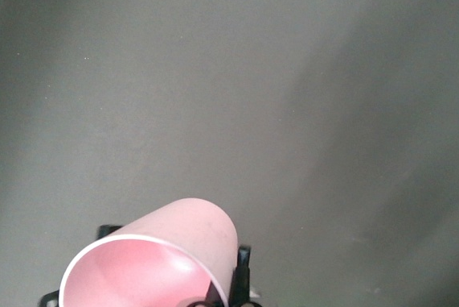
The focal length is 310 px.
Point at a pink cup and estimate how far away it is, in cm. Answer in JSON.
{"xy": [158, 263], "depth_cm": 19.9}
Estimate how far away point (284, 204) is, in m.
0.607
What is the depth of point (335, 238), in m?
0.637
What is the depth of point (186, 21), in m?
0.483
